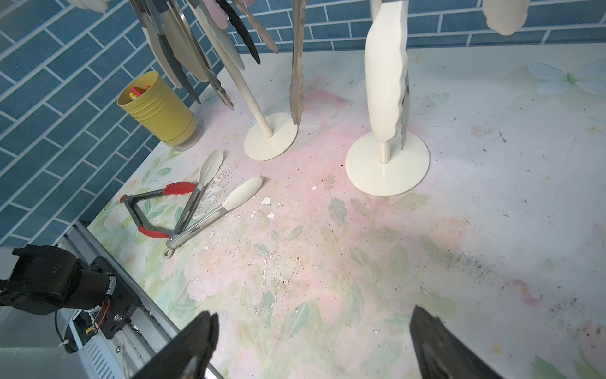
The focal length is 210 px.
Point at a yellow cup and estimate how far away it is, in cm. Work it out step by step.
Location: (158, 109)
Opposite edges: (145, 127), (174, 92)
Size in the image = √((174 − 145)² + (127 − 92)²) = 45 px
Actual size ≈ 10.6 cm
Depth = focal length × actual size / size in the image = 210 × 10.6 / 45 = 49.5 cm
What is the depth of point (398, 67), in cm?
14.9
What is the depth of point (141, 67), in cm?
63.3
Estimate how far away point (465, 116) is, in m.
0.375
